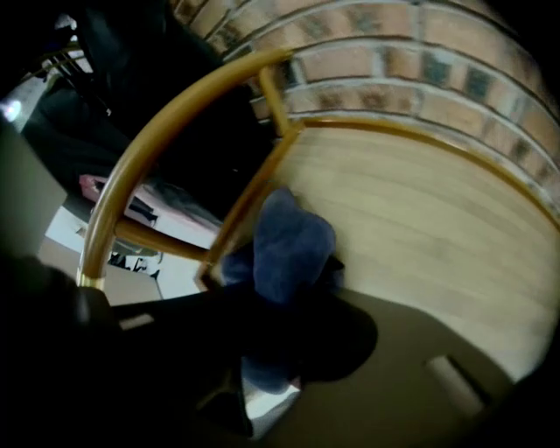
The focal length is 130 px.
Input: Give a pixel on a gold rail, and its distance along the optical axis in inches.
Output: (176, 122), 2.7 inches
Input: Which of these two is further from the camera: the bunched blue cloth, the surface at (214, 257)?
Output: the surface at (214, 257)
